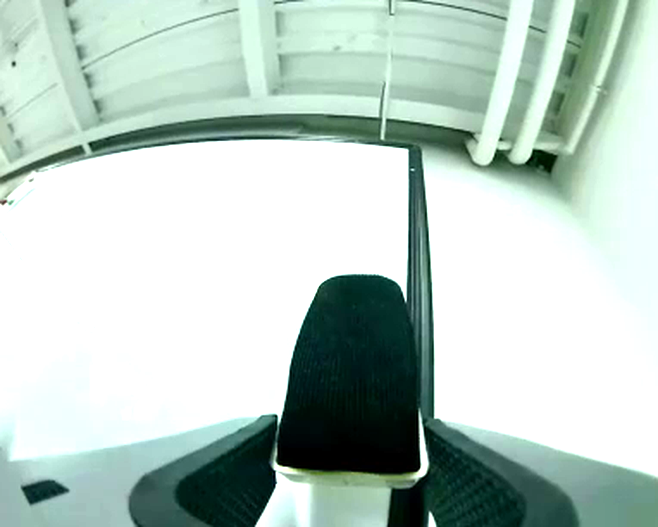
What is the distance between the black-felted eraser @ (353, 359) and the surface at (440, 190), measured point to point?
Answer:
99.6 centimetres
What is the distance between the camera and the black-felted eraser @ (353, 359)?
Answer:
10.7 centimetres
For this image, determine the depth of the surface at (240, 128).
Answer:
149.6 centimetres
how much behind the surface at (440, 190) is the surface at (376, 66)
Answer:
27.8 centimetres
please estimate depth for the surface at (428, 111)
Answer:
115.9 centimetres
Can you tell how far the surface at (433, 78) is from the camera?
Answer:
119.0 centimetres
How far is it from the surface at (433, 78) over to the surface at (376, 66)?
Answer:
30.9 centimetres
